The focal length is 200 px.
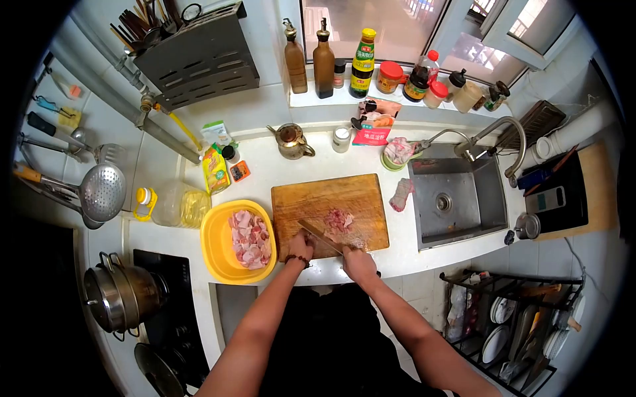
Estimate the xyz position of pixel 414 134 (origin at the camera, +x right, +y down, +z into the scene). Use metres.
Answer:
(0.388, -0.251, 0.774)

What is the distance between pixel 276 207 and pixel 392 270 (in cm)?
47.9

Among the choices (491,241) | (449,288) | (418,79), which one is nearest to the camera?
(418,79)

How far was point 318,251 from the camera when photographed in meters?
0.659

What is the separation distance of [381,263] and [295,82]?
0.695 m

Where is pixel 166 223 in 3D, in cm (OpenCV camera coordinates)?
(-47.8, 9.1, 48.5)

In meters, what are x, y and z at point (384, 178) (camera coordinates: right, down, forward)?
(0.230, -0.058, 0.740)

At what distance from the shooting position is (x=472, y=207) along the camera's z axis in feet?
2.988

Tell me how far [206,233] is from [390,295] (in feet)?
2.015

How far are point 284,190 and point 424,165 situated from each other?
2.029 feet

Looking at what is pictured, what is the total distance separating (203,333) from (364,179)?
0.954 meters

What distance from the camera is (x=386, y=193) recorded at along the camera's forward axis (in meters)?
0.727

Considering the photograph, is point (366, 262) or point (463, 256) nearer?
point (366, 262)

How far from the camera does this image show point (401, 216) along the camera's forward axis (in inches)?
27.89

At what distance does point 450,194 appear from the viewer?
93.8cm

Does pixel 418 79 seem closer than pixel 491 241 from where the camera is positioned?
Yes

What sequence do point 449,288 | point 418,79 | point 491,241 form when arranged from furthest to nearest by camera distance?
1. point 449,288
2. point 491,241
3. point 418,79

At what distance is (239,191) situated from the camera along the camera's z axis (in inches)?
28.54

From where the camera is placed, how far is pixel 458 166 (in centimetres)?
88.1

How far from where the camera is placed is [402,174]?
746 millimetres

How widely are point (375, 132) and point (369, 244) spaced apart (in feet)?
1.315

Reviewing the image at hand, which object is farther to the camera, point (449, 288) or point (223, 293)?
point (449, 288)

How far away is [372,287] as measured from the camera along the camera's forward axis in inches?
18.88
